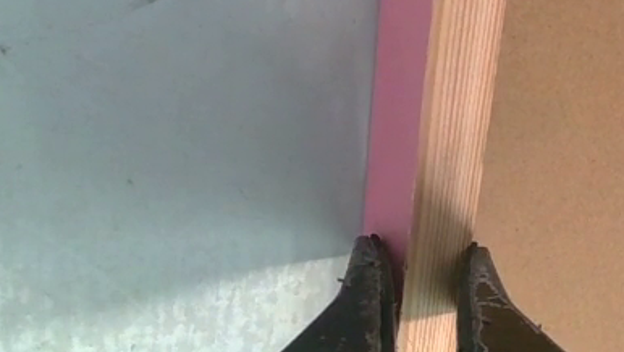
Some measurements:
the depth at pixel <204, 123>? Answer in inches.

Looks like 5.2 inches.

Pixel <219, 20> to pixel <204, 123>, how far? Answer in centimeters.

The distance is about 1.9 centimeters.

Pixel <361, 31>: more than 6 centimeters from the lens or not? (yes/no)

yes

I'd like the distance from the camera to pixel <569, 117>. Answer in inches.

Close to 6.2 inches.

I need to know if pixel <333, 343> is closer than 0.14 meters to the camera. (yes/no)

yes

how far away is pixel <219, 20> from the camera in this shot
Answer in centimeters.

Close to 12.6 centimeters.

